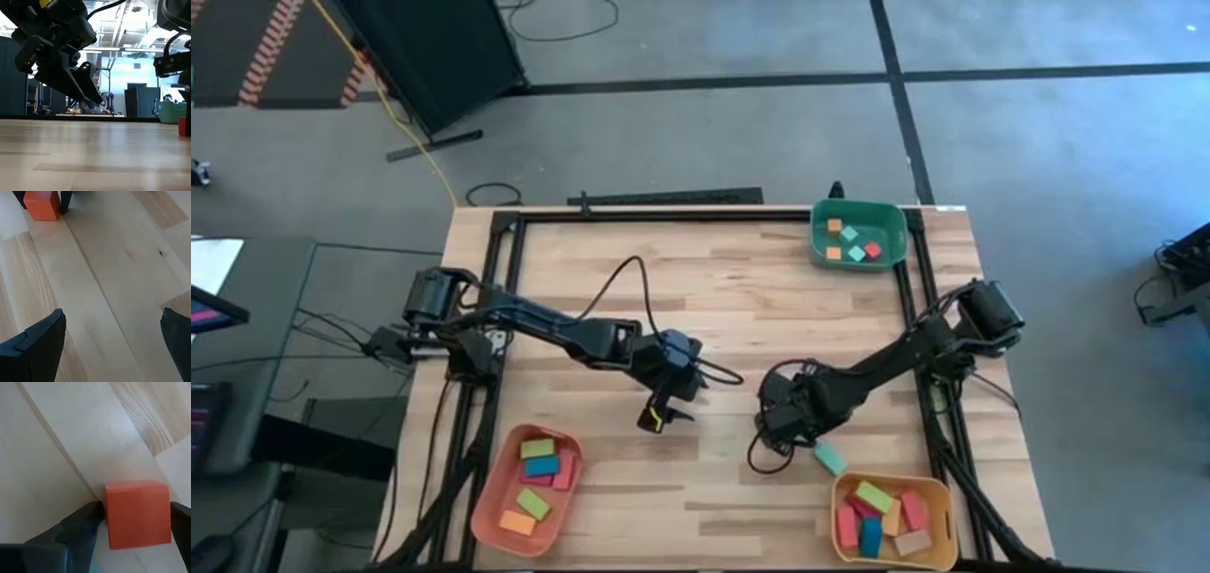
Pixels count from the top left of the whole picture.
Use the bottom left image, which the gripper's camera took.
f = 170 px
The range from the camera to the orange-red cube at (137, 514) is three inches.
